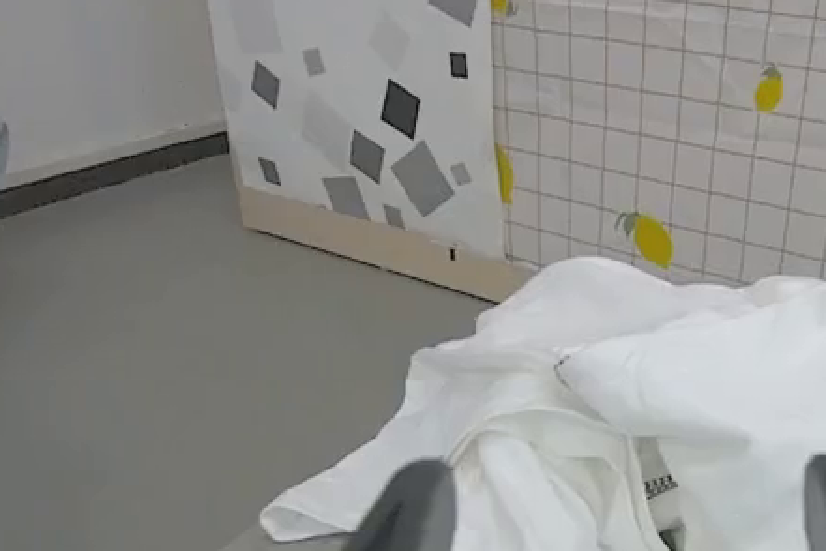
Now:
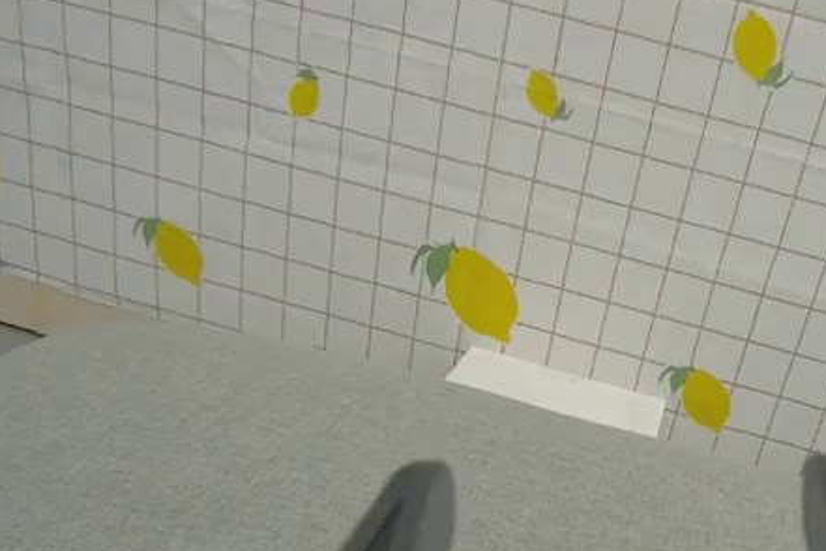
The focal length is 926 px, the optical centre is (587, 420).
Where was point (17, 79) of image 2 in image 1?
[532, 103]
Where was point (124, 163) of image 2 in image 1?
[611, 166]
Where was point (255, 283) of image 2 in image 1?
[715, 264]
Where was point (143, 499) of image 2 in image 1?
hidden
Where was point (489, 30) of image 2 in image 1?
out of view
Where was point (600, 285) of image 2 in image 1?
out of view
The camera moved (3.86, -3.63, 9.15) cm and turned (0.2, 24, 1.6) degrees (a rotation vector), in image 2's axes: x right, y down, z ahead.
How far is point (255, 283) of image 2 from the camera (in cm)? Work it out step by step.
In image 1: (715, 264)
Lens distortion: small
Without the rotation = (715, 264) rotated by (-0.2, -24, -1.6) degrees = (315, 264)
Disparity in x = 315 - 255 = 60 px
Pixels from centre = 315 - 587 = -272 px
Depth = (focal length · move right - pixels from centre · move ahead) / disparity = (926 · 3.86 - (-272) · 9.15) / 60 = (3574.36 - (-2488.8)) / 60 = 6063.16 / 60 = 101.1 cm
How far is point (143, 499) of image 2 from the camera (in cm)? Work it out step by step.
In image 1: hidden, so can't triangulate
Estimated depth ≈ 32.8 cm
